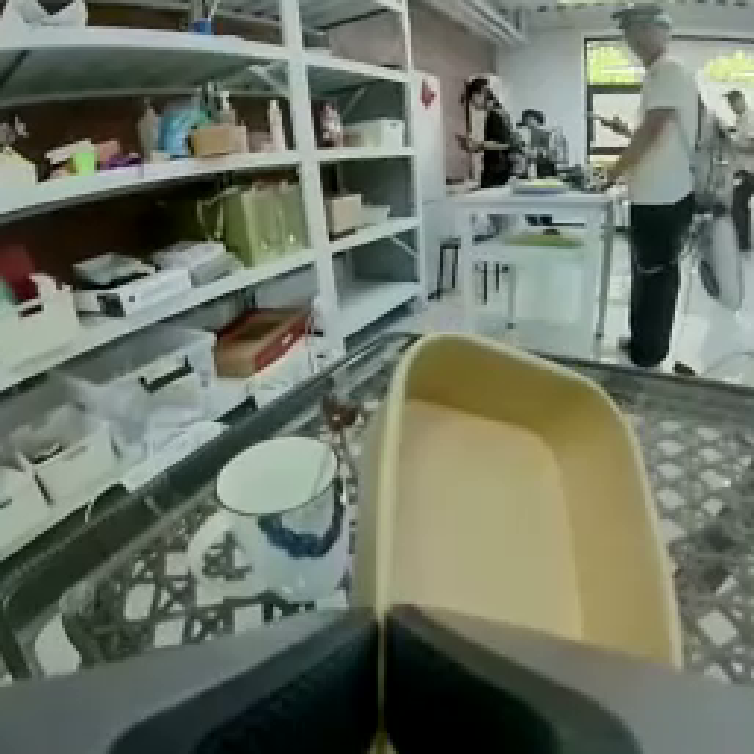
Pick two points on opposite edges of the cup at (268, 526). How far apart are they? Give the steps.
Real size ~ 9.8 cm
Endpoints: (268, 441), (268, 591)
Size in pixels = 591 - 441 = 150 px
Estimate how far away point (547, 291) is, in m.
3.014
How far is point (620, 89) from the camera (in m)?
4.240
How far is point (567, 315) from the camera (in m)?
2.578
